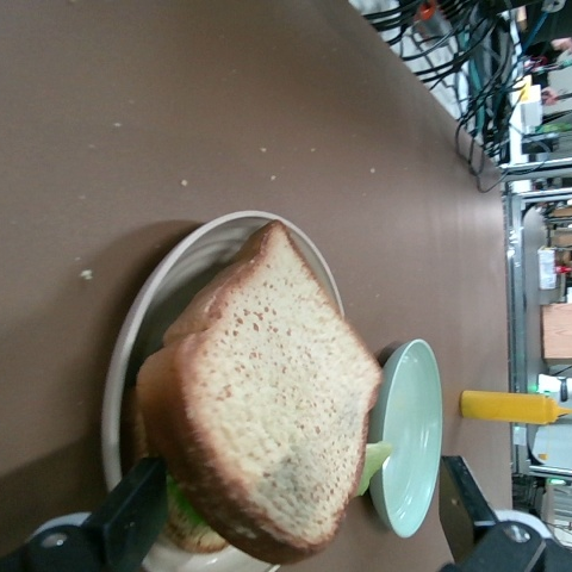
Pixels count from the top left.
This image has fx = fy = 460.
Relative to the gripper, the beige plate seen at (141,323) is on the left.
In the end effector frame, the vertical misalignment between the approach axis and the beige plate seen at (141,323) is 0.044 meters up.
